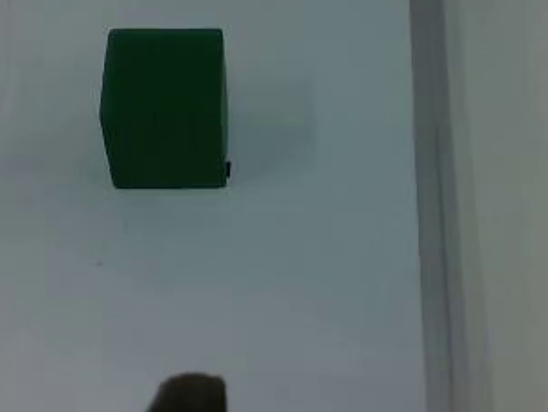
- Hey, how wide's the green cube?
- Roughly 2.0 inches
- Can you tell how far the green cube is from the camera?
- Roughly 16.9 inches
